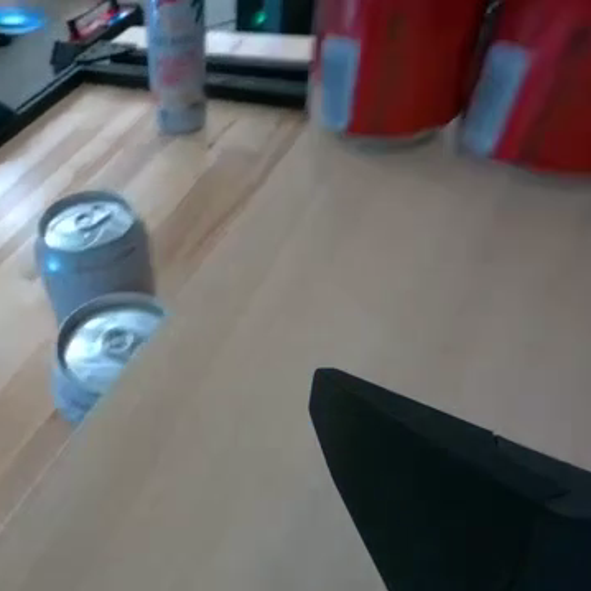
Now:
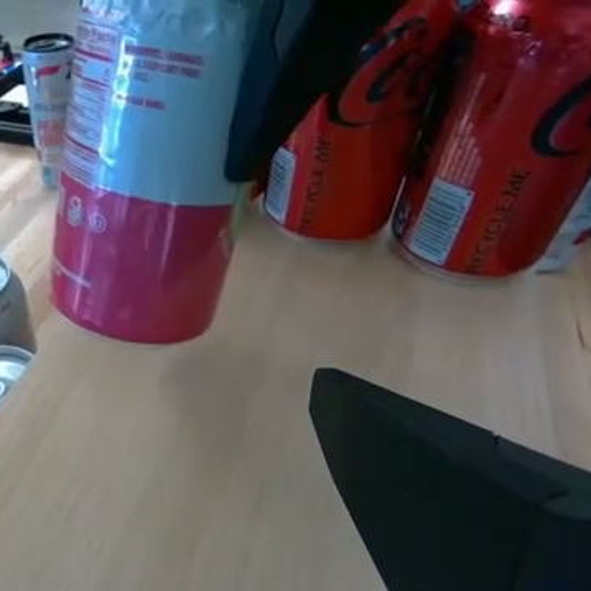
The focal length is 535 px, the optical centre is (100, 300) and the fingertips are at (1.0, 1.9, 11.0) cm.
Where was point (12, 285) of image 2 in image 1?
[136, 228]
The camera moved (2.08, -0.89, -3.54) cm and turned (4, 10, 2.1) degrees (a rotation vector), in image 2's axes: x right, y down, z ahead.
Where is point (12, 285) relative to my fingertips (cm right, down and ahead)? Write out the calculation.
Match in image 1: (136, 228)
Lens distortion: small
Corrected for the turn = (136, 228) rotated by (-4, -10, -2.1) degrees = (40, 266)
Parallax in x = 40 - 12 = 28 px
Pixels from centre = 40 - 100 = -60 px
Depth = (focal length * move right - pixels from centre * move ahead) / parallax = (535 * 2.08 - (-60) * (-3.54)) / 28 = (1112.8 - 212.4) / 28 = 900.4 / 28 = 32.2 cm
Right of the camera = (x - centre x) * depth / focal length = (12 - 100) * 32.2 / 535 = -5.3 cm
Down from the camera = (y - centre y) * depth / focal length = (285 - 300) * 32.2 / 535 = -0.9 cm
Offset = (right, down, depth) - fingertips = (-5.3, -0.9, 32.2) - (1.0, 1.9, 11.0) = (-6.3, -2.8, 21.2) cm
Between the fingers? no
